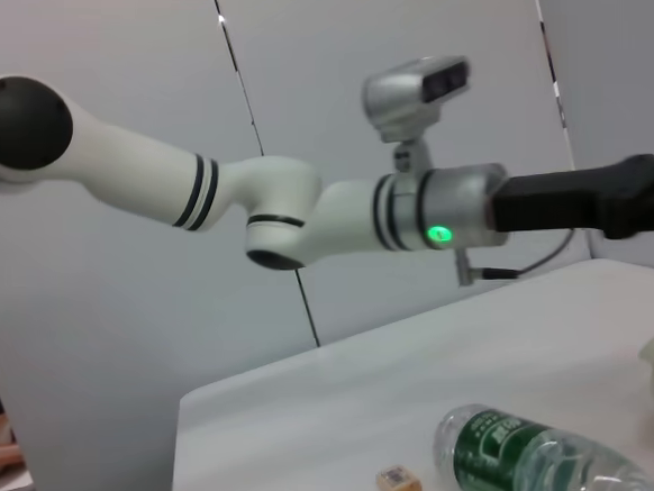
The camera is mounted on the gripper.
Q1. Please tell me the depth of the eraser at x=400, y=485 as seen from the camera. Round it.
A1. ~48 cm

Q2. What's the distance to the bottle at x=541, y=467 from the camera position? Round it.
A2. ~38 cm

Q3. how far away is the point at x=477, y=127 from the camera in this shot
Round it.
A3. ~90 cm

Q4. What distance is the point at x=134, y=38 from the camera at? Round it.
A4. ~82 cm

